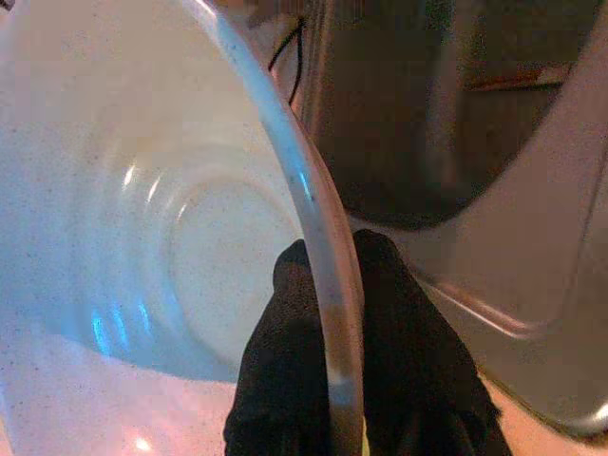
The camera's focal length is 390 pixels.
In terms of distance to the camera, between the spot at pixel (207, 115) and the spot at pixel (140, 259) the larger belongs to the spot at pixel (140, 259).
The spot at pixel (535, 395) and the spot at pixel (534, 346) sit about 0.016 m from each other.
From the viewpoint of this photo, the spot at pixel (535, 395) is 0.127 m away.
